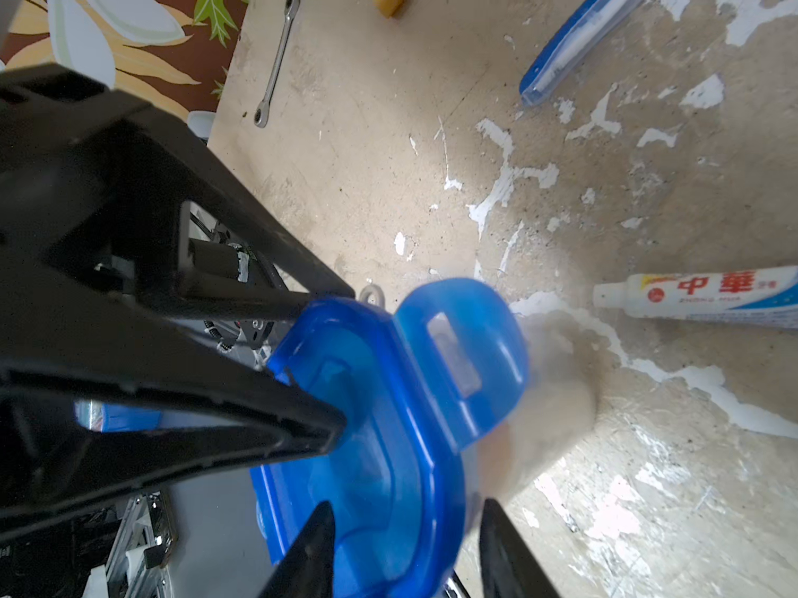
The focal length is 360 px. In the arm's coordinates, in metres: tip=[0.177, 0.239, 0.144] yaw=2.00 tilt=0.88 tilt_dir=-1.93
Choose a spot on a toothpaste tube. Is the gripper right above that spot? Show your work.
Toothpaste tube: pixel (797, 299)
Going straight down, the gripper lands at: (405, 521)
Gap right in the image ≈ 0.090 m
Gap up in the image ≈ 0.061 m
Image right, in the arm's axes = (cos(yaw), sin(yaw)) = (cos(2.00), sin(2.00)) = (-0.416, 0.909)
Image up, in the arm's axes = (-sin(yaw), cos(yaw)) = (-0.909, -0.416)
Move = gap right × image right + gap up × image up = 0.090 × (-0.416, 0.909) + 0.061 × (-0.909, -0.416) = (-0.093, 0.056) m
Target = tip + move = (0.177, 0.239) + (-0.093, 0.056) = (0.084, 0.295) m
Distance to move = √((-0.093)² + 0.056²) = 0.109 m
Lined up (within 0.02 m)? 0.109 ≥ 0.02, so no
